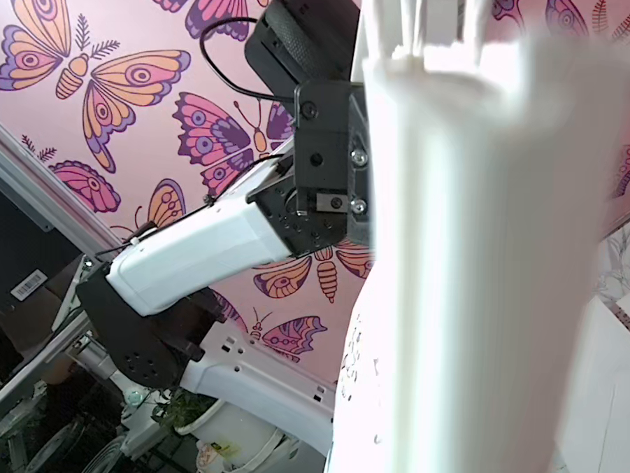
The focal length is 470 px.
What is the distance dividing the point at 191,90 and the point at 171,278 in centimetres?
37.6

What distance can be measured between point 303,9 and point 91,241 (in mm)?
617

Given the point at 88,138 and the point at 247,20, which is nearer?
the point at 247,20

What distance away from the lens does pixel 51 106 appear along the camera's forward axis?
73.8 cm

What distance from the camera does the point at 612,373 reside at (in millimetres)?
473

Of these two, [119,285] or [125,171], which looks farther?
[125,171]

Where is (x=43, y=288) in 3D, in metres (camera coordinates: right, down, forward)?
(-0.438, 0.083, 0.892)

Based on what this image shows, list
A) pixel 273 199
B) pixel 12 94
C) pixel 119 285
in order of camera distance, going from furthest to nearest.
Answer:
pixel 12 94 > pixel 119 285 > pixel 273 199

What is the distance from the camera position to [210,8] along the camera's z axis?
0.68 meters

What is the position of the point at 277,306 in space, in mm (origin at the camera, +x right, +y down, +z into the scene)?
(-56, 112, 828)

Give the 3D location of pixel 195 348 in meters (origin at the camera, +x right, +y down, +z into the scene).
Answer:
(-0.107, 0.100, 0.477)

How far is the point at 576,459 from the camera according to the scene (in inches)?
17.81

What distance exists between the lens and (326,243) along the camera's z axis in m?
0.34

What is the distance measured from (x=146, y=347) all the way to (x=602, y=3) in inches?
27.85

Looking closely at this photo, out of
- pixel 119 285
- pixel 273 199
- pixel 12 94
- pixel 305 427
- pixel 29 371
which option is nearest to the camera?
pixel 273 199

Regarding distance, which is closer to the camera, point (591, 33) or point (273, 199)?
point (273, 199)

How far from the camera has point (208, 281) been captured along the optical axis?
1.327 feet

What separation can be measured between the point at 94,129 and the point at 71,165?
0.208 feet

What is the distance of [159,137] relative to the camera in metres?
0.74

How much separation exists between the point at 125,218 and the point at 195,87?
0.720 ft

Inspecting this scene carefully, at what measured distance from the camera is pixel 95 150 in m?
0.76

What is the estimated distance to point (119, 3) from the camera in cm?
68.4

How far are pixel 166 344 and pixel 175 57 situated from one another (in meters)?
0.40
